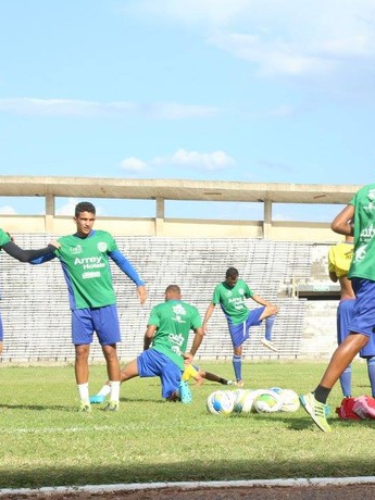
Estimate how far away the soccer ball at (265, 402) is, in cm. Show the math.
Opposite edges: (252, 401), (282, 401)
Actual size ≈ 29.9 cm
Apparent size = 282 - 252 = 30 px
Focal length ≈ 1100 px
Distance from the camera = focal length * actual size / apparent size = 1100 * 29.9 / 30 = 1096.3 cm
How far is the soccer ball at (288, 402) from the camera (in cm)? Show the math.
Opposite edges: (289, 389), (289, 412)
Actual size ≈ 23.8 cm
Apparent size = 412 - 389 = 23 px
Distance from the camera = focal length * actual size / apparent size = 1100 * 23.8 / 23 = 1138.3 cm
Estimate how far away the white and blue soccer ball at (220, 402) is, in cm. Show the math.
Opposite edges: (206, 402), (234, 402)
Actual size ≈ 29.1 cm
Apparent size = 234 - 206 = 28 px
Distance from the camera = focal length * actual size / apparent size = 1100 * 29.1 / 28 = 1143.2 cm
